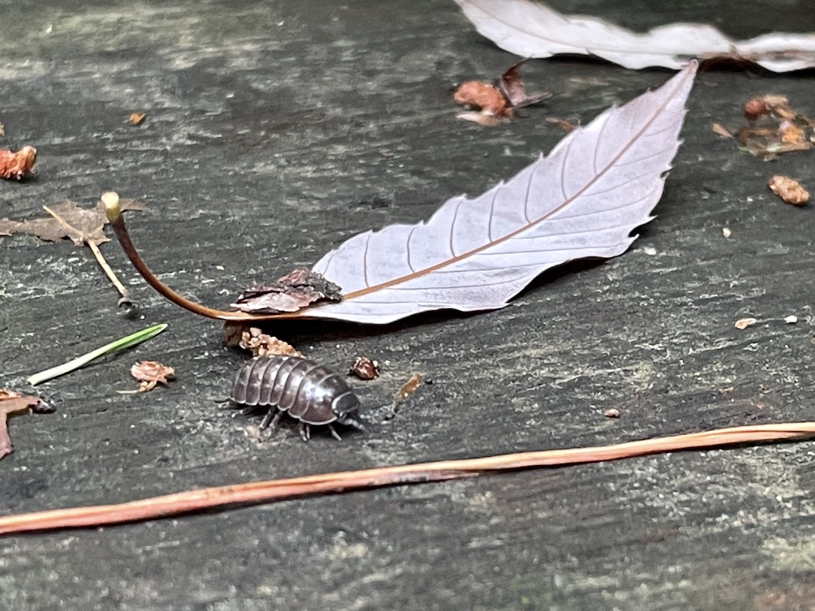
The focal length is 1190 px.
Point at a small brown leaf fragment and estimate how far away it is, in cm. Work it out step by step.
Pixel: (288, 293)
Edge pixels: (231, 305), (339, 286)
Size in the image = sqrt((339 - 231)^2 + (305 - 286)^2) = 110 px
Actual size: about 1.1 cm
Distance from the camera = focal length * actual size / size in the image = 1190 * 1.1 / 110 = 11.9 cm
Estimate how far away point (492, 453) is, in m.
0.103
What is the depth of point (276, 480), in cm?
10.0
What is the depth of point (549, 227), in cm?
12.4
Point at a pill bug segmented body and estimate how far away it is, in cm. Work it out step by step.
Pixel: (296, 394)
Edge pixels: (236, 377), (358, 410)
Size in the image = sqrt((358 - 236)^2 + (410 - 377)^2) = 126 px
Actual size: about 1.1 cm
Distance from the camera = focal length * actual size / size in the image = 1190 * 1.1 / 126 = 10.4 cm
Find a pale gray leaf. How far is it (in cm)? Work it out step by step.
Pixel: (518, 221)
Edge pixels: (313, 316), (681, 123)
Size in the image = sqrt((681 - 313)^2 + (316 - 123)^2) = 416 px
Actual size: about 4.3 cm
Distance from the camera = focal length * actual size / size in the image = 1190 * 4.3 / 416 = 12.3 cm
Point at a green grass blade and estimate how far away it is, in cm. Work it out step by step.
Pixel: (98, 354)
Edge pixels: (29, 383), (166, 326)
Size in the image = sqrt((166 - 29)^2 + (383 - 326)^2) = 148 px
Actual size: about 1.4 cm
Distance from the camera = focal length * actual size / size in the image = 1190 * 1.4 / 148 = 11.3 cm
